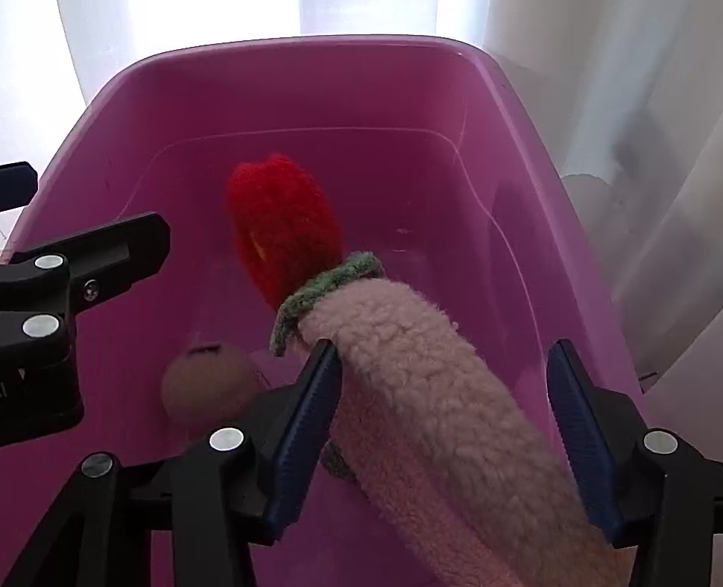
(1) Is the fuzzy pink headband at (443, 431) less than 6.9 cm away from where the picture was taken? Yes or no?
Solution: no
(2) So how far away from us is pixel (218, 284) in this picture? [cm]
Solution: 38.0 cm
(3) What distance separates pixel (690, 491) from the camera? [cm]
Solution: 5.8 cm
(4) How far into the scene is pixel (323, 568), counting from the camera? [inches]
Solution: 10.6 in
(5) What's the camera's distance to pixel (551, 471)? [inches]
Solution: 4.2 in
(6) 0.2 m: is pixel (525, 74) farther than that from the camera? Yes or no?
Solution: yes
